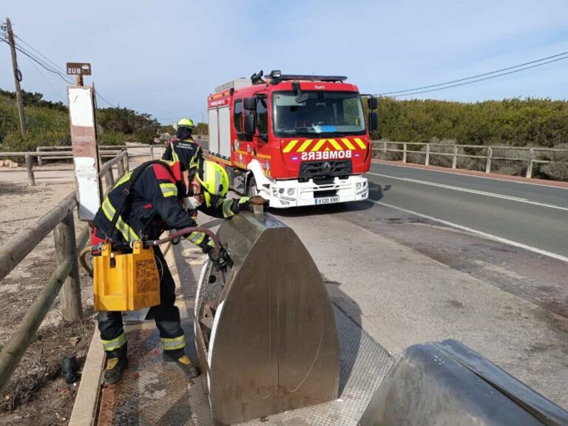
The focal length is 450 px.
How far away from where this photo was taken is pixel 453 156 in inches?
796

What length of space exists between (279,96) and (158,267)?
6154mm

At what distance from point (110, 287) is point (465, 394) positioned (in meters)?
2.21

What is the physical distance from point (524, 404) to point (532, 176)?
19547 millimetres

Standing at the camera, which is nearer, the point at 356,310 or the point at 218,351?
the point at 218,351

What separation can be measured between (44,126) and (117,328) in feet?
119

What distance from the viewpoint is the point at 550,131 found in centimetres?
2050

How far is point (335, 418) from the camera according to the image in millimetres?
2615

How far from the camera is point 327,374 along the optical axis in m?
2.71

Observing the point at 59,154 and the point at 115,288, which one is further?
the point at 59,154

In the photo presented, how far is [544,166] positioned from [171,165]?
17602 mm

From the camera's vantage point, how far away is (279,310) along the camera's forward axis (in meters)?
2.50

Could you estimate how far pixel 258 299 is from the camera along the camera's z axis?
2432 millimetres

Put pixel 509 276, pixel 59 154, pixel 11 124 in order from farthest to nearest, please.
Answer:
pixel 11 124 → pixel 59 154 → pixel 509 276

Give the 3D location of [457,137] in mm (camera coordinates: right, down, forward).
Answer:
(10018, -4379, 25781)

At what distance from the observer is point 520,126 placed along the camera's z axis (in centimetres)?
2298

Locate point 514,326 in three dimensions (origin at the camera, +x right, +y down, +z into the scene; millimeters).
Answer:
(2089, 1029, 4047)

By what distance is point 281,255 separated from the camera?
2408 mm

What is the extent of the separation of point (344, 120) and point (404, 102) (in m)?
29.9

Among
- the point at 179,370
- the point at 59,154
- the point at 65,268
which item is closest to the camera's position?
the point at 179,370

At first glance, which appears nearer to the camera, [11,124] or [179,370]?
[179,370]

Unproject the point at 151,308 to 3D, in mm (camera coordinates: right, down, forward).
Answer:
(-952, 686, 3199)

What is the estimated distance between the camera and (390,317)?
419cm
